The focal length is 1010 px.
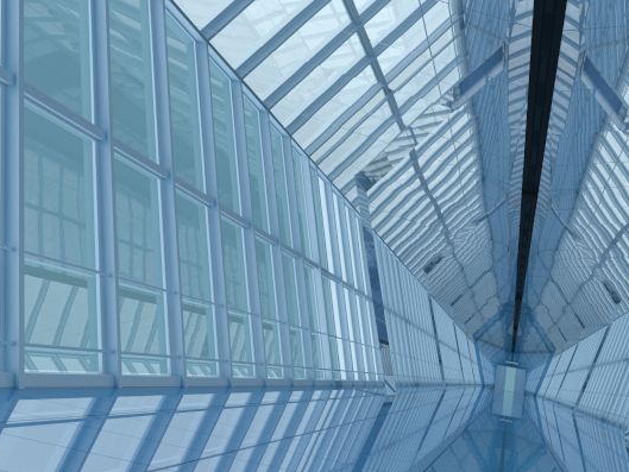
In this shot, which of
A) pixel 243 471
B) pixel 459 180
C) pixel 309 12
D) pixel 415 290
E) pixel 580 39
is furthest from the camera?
pixel 415 290

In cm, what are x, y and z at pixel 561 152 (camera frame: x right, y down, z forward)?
(329, -110, 1353)

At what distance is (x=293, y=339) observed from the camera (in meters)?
32.1

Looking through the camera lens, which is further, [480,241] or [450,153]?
[480,241]

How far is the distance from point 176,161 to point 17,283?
23981mm

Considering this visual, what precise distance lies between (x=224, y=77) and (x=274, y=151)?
10.1 ft

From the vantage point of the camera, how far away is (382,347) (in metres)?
22.2

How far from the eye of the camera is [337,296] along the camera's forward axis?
22.0 meters

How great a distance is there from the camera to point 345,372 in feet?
71.6

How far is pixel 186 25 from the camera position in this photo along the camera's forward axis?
1350 cm

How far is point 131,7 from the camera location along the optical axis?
120 feet

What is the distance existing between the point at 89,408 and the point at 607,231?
51.6 ft

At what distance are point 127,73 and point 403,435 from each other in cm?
2635

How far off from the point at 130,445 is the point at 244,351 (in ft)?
76.6

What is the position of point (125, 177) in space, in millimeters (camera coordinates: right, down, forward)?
(-5839, -1813, 31569)

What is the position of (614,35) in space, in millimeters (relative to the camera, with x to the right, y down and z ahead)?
(2651, -1746, 8747)

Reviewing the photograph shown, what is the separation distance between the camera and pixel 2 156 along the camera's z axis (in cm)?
790

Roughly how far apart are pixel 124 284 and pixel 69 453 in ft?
81.8

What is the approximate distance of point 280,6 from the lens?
10967mm

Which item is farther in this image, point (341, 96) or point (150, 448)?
point (341, 96)

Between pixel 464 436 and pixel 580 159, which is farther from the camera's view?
pixel 580 159

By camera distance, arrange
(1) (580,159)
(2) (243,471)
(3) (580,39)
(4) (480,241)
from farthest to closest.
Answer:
1. (4) (480,241)
2. (1) (580,159)
3. (3) (580,39)
4. (2) (243,471)

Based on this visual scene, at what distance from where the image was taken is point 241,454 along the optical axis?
613 centimetres
